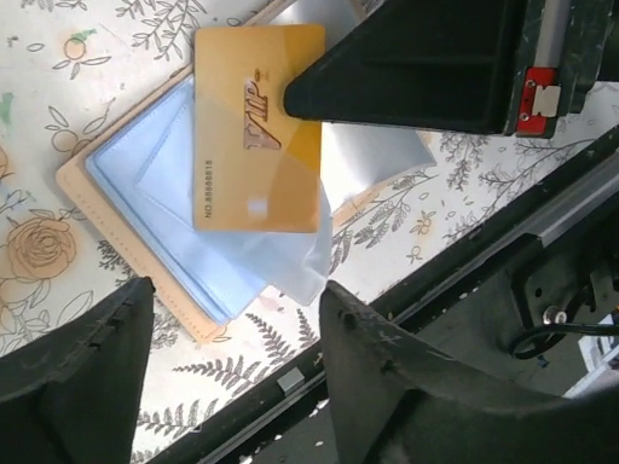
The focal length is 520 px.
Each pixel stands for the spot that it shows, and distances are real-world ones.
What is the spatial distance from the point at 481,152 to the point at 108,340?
0.263 meters

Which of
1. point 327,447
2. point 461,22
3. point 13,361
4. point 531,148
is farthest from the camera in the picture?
point 531,148

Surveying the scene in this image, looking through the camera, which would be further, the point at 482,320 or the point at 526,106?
the point at 482,320

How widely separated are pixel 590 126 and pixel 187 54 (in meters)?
0.266

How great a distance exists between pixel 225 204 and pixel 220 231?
0.013 meters

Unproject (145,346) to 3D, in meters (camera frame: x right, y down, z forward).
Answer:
(-0.043, 0.030, 0.132)

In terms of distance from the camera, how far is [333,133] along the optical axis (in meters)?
0.257

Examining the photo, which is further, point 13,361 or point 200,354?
point 200,354

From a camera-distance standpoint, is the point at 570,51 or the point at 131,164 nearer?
the point at 570,51

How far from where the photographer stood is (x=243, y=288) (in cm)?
24.8

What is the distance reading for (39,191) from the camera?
0.197 m

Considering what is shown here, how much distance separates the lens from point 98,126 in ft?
0.669

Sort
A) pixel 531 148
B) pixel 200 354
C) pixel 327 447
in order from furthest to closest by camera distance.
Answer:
pixel 531 148 > pixel 327 447 > pixel 200 354

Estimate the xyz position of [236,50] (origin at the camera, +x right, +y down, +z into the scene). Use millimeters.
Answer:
(-31, -76, 213)

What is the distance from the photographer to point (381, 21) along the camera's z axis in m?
0.196

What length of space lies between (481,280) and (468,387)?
262 mm

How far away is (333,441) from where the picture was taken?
0.294 meters

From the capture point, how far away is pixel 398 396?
7.7 cm

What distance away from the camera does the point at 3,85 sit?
183 mm

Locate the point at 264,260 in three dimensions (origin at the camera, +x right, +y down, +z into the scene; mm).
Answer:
(-22, 13, 239)

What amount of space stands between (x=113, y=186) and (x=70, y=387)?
14.9 cm

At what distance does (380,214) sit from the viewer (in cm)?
28.3

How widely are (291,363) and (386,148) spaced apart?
0.121m
